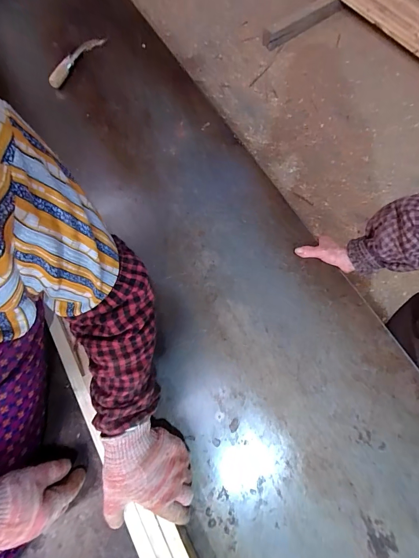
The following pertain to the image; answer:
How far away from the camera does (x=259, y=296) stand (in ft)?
1.941

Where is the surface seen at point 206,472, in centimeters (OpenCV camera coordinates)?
(-0.4, 29.7, 49.5)

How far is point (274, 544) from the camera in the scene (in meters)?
0.466

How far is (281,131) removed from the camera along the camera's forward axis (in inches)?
68.24

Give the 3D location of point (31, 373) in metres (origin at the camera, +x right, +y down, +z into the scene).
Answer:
(-0.257, 0.136, 0.466)

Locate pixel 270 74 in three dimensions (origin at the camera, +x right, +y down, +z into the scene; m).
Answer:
(0.369, -1.239, 1.951)

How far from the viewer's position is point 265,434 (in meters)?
0.506

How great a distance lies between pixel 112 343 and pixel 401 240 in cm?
45.5

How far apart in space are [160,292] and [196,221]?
0.163m

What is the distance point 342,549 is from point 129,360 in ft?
1.340

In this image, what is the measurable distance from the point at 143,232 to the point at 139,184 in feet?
0.406

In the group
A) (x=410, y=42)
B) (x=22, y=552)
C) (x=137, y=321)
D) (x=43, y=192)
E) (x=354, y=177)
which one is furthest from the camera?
(x=410, y=42)

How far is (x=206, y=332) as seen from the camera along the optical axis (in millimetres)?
571

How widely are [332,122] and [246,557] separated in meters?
1.815

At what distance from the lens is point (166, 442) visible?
449 mm

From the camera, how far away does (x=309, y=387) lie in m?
0.534

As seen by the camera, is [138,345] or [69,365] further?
[69,365]

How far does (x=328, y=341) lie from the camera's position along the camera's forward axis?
557mm

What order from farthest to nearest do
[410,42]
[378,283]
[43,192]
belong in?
[410,42], [378,283], [43,192]

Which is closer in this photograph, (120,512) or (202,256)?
(120,512)

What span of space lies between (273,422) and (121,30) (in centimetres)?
104.6

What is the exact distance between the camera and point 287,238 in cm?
62.1

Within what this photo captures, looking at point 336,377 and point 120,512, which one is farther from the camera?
point 336,377
